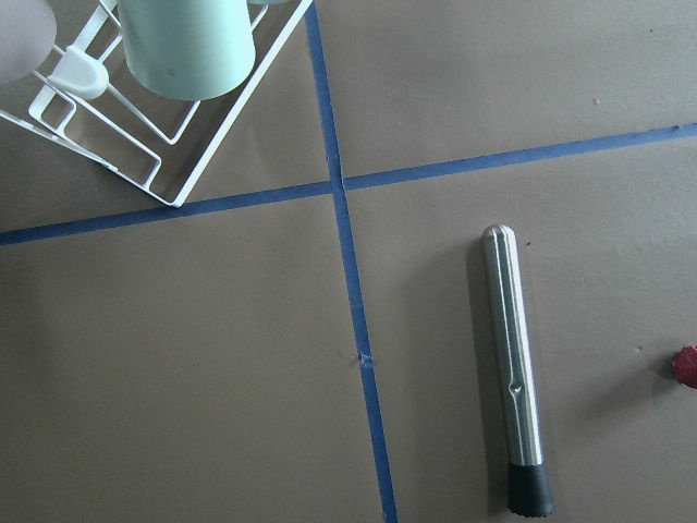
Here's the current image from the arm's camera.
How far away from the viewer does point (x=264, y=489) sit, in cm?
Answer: 37.7 cm
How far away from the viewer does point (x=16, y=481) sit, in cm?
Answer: 37.5 cm
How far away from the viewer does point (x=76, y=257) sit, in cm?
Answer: 38.1 cm
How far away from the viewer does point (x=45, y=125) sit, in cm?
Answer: 37.5 cm
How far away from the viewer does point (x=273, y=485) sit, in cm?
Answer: 37.7 cm
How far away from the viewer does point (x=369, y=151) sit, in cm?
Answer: 38.6 cm
